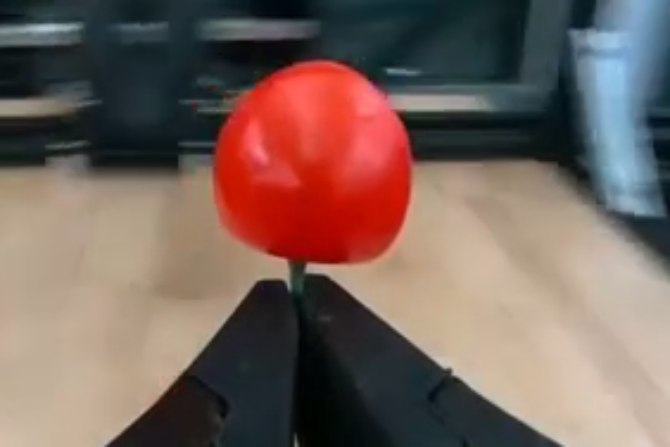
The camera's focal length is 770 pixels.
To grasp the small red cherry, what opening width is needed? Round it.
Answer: 3 centimeters
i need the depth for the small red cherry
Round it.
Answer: 9 centimeters
